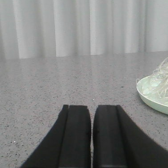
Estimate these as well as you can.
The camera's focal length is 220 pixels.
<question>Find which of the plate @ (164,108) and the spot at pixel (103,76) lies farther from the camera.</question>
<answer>The spot at pixel (103,76) lies farther out.</answer>
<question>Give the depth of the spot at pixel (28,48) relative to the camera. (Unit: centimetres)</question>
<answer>Depth: 79.7cm.</answer>
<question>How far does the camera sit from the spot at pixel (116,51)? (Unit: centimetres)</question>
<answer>81.5cm.</answer>
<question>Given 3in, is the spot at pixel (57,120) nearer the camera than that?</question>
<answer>No.</answer>
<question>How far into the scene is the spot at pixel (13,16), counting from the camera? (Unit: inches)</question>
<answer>Roughly 29.8in.</answer>
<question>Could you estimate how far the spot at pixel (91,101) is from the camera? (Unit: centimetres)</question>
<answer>Roughly 41.8cm.</answer>
